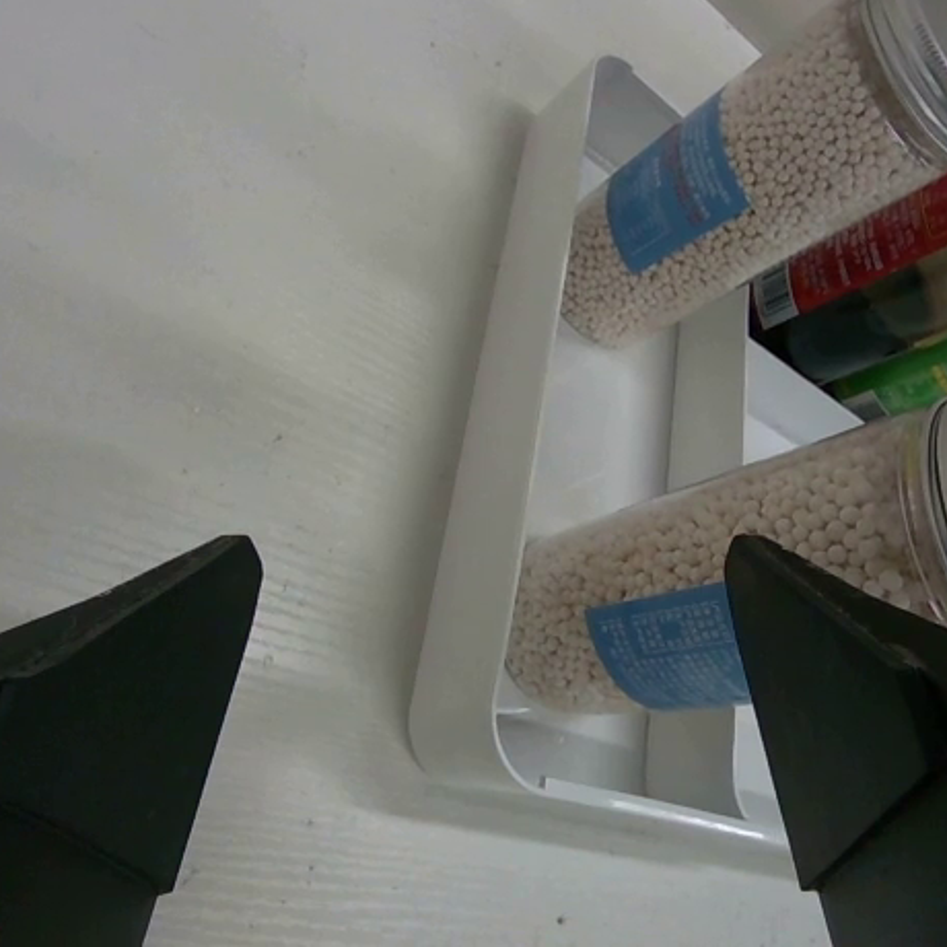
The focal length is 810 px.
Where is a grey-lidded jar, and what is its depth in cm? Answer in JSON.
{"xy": [892, 87], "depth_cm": 20.6}
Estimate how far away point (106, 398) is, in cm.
20.1
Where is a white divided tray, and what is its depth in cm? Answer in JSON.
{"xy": [581, 431], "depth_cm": 30.0}
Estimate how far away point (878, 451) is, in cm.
16.2
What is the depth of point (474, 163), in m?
0.308
